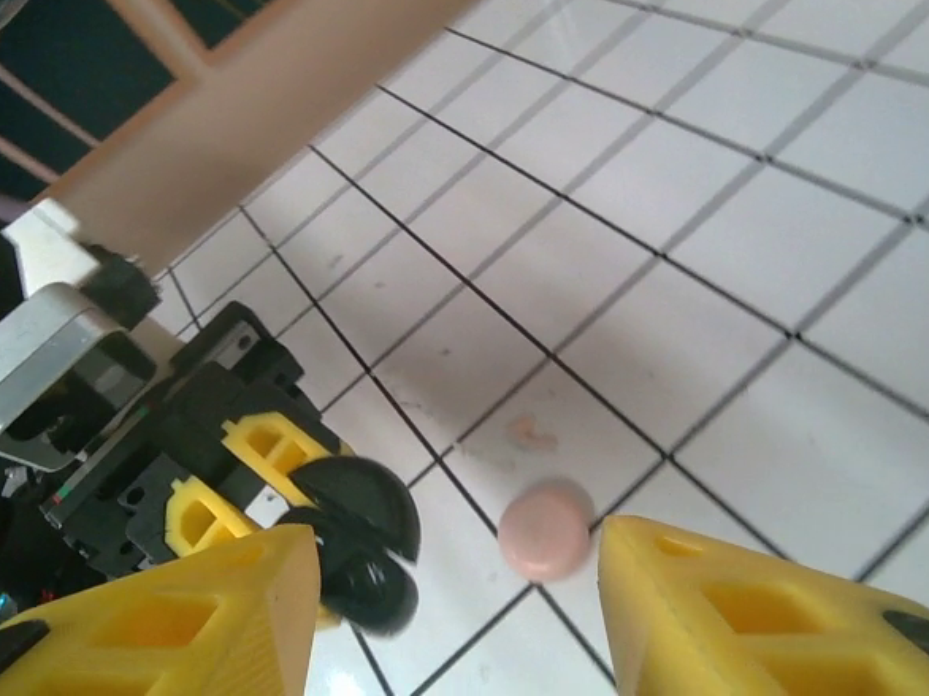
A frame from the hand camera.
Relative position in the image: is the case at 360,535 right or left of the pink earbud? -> left
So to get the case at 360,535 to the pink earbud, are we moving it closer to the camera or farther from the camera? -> farther
